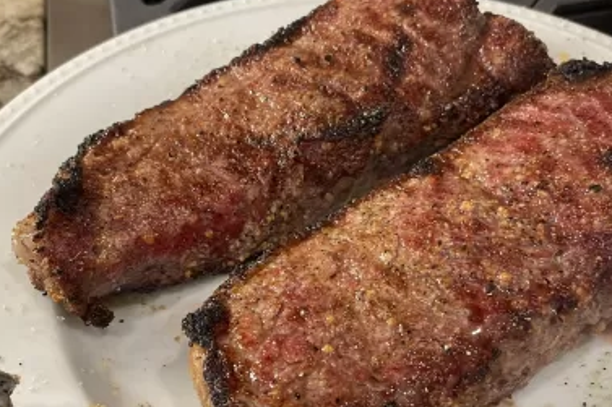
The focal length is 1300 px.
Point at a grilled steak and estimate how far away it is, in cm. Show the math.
Pixel: (273, 138)
Edges: (30, 269), (512, 21)
Size in pixels = √((512 - 30)² + (269 - 21)²) = 542 px
Physical size ≈ 17.5 cm
Distance = focal length · physical size / size in pixels = 1300 · 17.5 / 542 = 42.0 cm
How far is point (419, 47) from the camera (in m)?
0.438
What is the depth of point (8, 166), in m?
0.422
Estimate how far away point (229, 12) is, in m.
0.481
